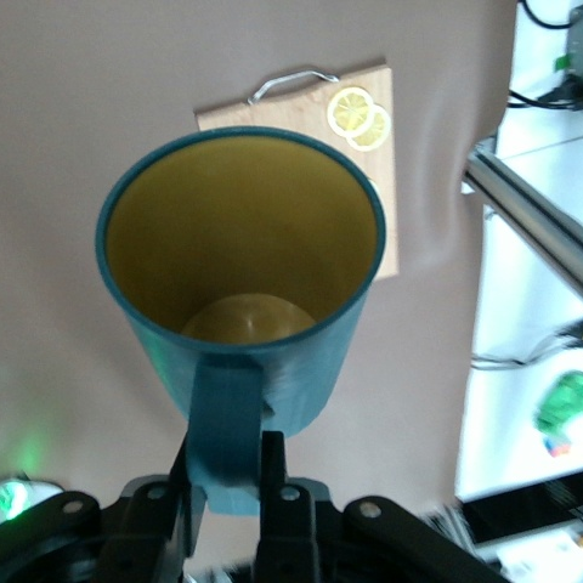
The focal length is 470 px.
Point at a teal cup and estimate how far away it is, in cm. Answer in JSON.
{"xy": [239, 239], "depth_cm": 18.5}
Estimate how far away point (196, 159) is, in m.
0.156
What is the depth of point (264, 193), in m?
0.166
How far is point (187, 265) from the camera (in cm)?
18.8
